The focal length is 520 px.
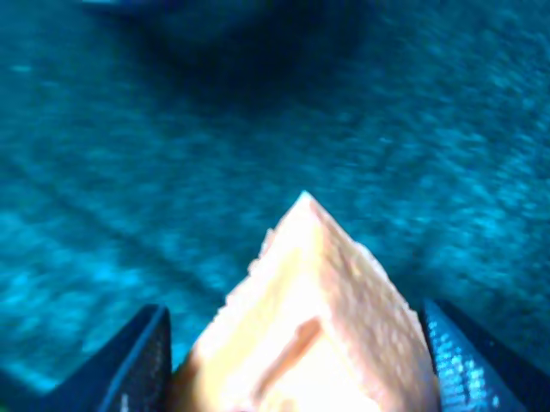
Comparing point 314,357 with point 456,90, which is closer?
point 314,357

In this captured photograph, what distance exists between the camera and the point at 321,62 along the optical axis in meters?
0.176

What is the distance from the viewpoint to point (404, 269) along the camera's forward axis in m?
0.195

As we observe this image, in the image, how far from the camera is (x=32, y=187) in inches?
7.73

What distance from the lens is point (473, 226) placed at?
0.188 metres

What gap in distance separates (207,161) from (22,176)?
0.069 metres

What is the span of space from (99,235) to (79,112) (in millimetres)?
46

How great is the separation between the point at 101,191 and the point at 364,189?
0.317 feet

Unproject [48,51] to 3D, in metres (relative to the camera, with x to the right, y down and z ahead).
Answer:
(-0.079, -0.053, 0.182)

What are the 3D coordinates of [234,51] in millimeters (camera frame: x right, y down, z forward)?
(-14, -52, 178)

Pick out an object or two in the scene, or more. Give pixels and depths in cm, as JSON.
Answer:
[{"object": "waffle", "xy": [320, 326], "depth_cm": 8.9}]

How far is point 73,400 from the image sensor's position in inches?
2.83

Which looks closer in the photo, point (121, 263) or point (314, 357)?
point (314, 357)

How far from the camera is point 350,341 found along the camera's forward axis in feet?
0.293

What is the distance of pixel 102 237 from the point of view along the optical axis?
0.656 ft

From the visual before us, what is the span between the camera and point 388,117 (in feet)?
0.590

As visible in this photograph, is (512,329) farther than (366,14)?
Yes

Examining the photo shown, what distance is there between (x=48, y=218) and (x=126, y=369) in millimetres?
136
